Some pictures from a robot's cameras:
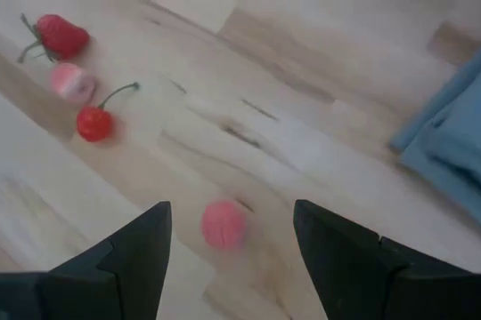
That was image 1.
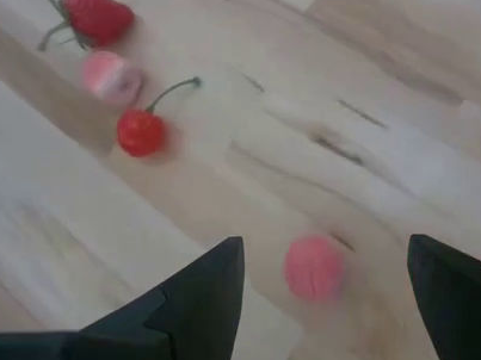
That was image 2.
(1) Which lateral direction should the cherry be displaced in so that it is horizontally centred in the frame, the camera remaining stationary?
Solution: right
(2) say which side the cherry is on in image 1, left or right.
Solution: left
